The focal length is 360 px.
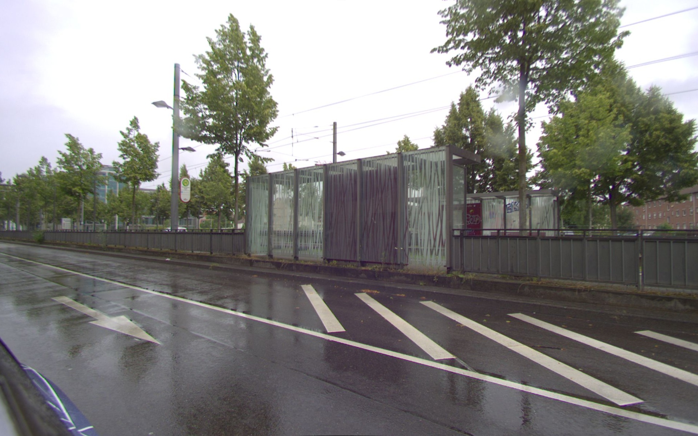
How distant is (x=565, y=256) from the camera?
20.4 ft

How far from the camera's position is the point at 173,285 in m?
15.4

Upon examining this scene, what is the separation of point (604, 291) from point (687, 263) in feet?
3.61

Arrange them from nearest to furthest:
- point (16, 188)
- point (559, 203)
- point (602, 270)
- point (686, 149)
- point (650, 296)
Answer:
point (650, 296) < point (602, 270) < point (559, 203) < point (686, 149) < point (16, 188)

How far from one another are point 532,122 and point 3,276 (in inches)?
606

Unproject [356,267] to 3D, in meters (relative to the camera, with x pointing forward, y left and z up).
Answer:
(9.13, -0.33, -1.25)

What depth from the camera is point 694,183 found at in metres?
21.5

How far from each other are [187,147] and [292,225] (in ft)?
31.3

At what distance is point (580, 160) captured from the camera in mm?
15969

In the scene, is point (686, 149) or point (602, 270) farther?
point (686, 149)

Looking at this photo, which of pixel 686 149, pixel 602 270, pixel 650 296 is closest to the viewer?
pixel 650 296

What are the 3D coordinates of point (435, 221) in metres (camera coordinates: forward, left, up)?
(7.80, -1.98, -0.10)

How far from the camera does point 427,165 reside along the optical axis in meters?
9.79

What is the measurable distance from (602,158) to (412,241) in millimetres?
12189

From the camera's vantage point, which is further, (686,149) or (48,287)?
(686,149)

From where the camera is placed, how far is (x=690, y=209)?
73.9 m

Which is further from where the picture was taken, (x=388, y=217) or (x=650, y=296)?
(x=388, y=217)

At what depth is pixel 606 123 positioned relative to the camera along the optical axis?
50.8ft

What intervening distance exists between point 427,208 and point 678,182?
24.2m

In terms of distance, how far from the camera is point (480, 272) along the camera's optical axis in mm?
7041

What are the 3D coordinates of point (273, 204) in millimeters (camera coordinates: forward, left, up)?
(11313, 2184, 378)

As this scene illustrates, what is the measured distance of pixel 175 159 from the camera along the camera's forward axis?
1670 centimetres

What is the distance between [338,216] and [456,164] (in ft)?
11.1
